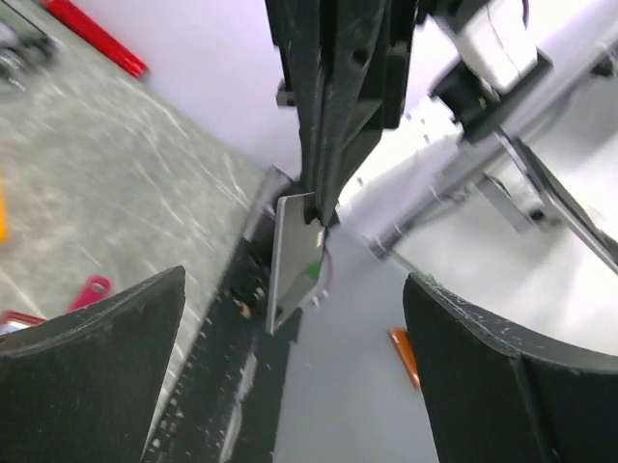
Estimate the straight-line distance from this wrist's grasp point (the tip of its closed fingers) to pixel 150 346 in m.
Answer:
0.057

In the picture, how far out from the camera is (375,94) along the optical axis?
0.203m

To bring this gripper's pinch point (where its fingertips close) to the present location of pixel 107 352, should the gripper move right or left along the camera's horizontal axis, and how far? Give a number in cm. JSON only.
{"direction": "left", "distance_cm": 4.3}

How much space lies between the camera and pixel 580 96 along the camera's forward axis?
0.764 metres

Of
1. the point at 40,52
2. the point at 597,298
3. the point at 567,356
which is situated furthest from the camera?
the point at 597,298

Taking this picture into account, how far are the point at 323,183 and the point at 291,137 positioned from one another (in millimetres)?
601

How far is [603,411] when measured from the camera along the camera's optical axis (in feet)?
0.168

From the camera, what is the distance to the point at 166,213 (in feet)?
1.663

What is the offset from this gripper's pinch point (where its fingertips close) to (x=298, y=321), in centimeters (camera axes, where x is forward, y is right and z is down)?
(38.2, -0.6, 10.5)

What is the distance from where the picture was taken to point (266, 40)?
0.661 meters

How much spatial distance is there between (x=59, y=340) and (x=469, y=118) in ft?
1.618

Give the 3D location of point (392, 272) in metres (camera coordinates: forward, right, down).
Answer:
(0.846, 0.190, 0.086)

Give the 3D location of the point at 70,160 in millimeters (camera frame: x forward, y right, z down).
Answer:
(459, -290, -90)

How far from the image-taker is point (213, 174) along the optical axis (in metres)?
0.645

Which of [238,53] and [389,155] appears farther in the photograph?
[238,53]

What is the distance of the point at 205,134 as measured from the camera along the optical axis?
0.715 metres

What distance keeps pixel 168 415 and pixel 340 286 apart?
381mm

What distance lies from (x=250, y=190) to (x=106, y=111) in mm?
257

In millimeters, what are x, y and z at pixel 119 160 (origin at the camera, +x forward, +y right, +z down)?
(515, -258, -101)

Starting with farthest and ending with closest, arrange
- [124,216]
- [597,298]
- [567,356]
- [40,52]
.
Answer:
[597,298] > [40,52] > [124,216] > [567,356]

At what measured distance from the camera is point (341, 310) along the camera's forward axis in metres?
0.619

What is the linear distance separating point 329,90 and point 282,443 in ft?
1.174

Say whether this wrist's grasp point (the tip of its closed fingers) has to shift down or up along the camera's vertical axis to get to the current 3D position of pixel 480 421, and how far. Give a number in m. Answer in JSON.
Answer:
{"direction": "down", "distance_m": 0.023}

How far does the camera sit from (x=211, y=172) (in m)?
0.645

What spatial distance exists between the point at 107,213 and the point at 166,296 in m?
0.368

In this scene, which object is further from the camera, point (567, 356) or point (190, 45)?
point (190, 45)

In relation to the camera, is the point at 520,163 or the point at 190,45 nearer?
the point at 520,163
